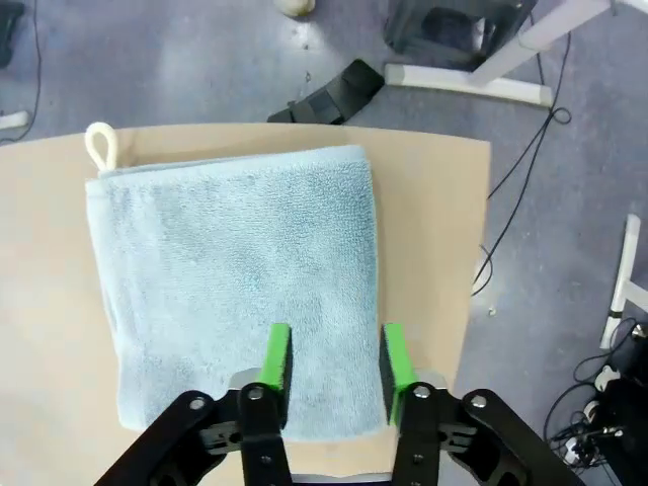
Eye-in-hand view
Given the spot at (360, 229) and the spot at (428, 58), the farther one from the lens is the spot at (428, 58).
The spot at (361, 288) and the spot at (96, 136) sit about one hundred seventy-nine millimetres from each other.
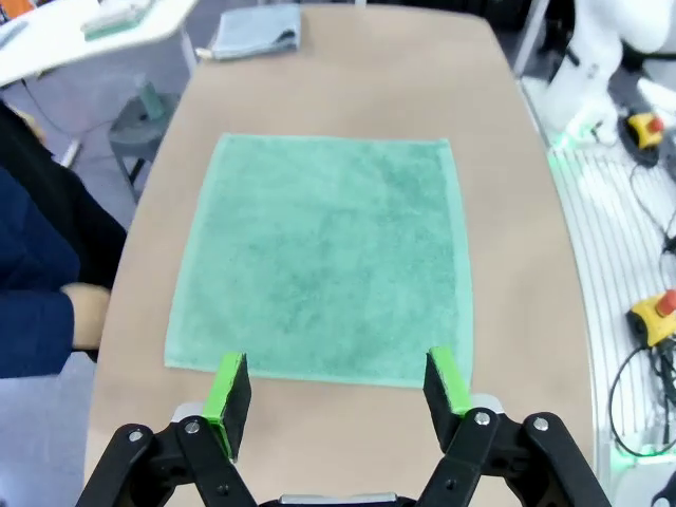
The spot at (136, 117) and the spot at (360, 315) sit about one thousand two hundred seventy-four millimetres from each other.
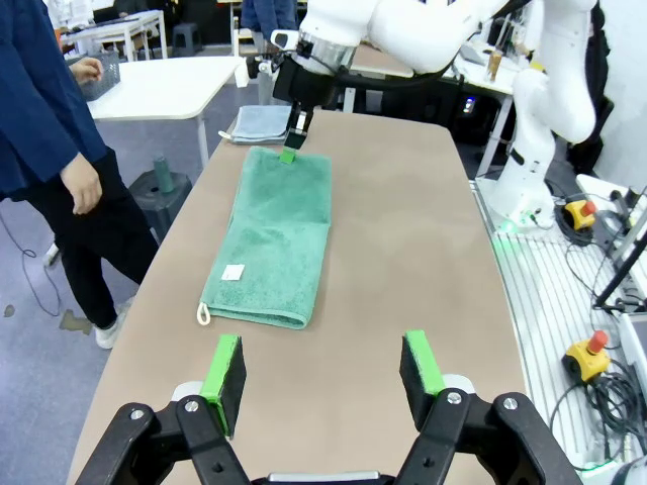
The spot at (457, 192) and the spot at (73, 362) sit about one thousand five hundred ninety-five millimetres from each other.
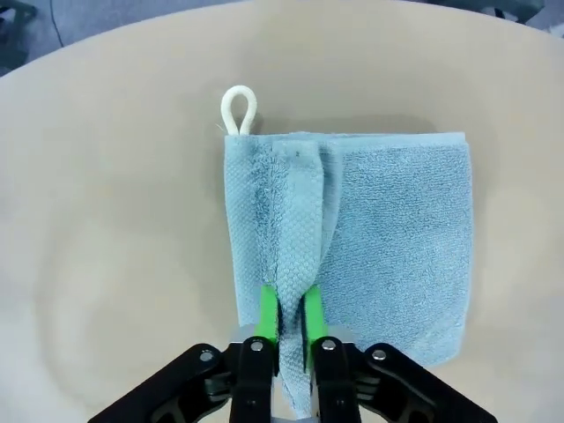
The spot at (421, 315) and the spot at (35, 378) sit about three hundred ninety-six millimetres from each other.
